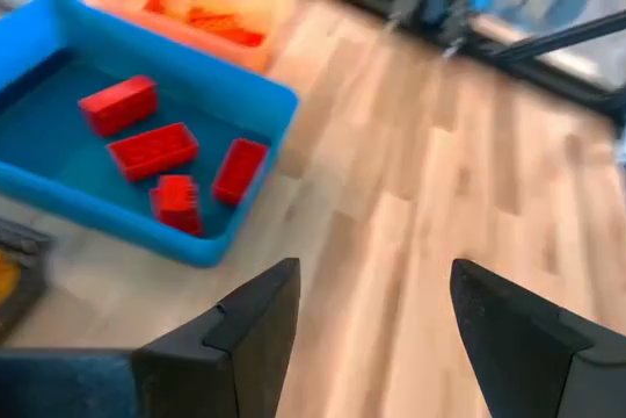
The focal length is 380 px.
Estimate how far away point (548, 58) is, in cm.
68.6
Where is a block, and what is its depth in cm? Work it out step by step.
Pixel: (115, 108)
Edges: (88, 121), (155, 90)
Size in pixels = √((155 − 88)² + (121 − 90)²) = 74 px
Real size ≈ 6.5 cm
Depth = focal length × real size / size in pixels = 380 × 6.5 / 74 = 33.4 cm
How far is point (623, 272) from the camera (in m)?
0.469
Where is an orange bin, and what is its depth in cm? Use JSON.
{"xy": [250, 21], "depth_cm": 46.7}
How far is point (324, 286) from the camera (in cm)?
34.2
